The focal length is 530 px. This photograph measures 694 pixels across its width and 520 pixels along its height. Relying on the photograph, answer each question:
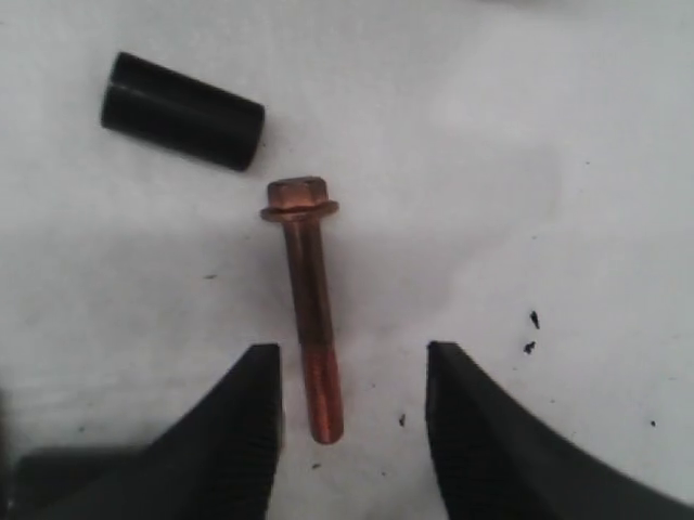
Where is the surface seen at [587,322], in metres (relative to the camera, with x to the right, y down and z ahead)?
(0.090, 0.032, 0.203)

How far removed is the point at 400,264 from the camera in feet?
0.573

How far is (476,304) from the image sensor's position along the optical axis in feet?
0.610

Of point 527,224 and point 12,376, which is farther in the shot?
point 527,224

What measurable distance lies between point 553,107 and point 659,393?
0.125 m

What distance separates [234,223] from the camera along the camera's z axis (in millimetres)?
155

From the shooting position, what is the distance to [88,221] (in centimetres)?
14.2

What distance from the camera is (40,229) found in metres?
0.138

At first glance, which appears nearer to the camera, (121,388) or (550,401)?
(121,388)

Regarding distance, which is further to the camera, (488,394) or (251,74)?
(251,74)

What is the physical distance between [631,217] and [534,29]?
8.1cm

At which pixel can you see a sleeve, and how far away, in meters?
(182, 112), 0.134 meters

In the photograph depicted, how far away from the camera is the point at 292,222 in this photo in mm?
146

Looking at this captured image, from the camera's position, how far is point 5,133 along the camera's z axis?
0.134 meters

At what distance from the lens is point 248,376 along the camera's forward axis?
9.8cm

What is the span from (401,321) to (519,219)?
5.6 cm

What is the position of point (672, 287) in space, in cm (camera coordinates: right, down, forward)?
(13.1, 2.0, 21.7)

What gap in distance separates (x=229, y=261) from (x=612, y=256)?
0.472 feet
